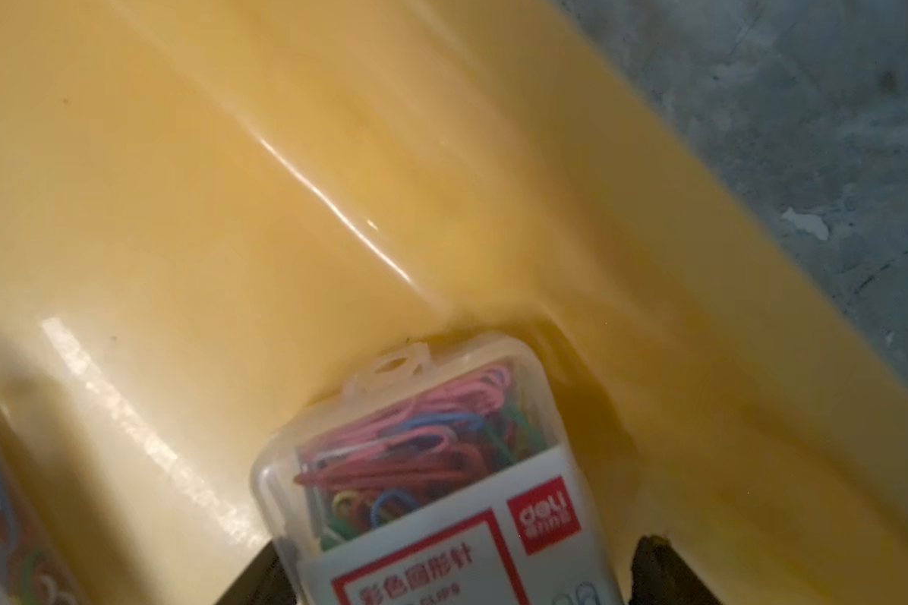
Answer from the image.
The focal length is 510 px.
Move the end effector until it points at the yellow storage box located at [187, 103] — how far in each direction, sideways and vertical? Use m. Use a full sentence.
Depth aside, aligning with the yellow storage box located at [187, 103] needs a move of 0.054m to the left and 0.072m up.
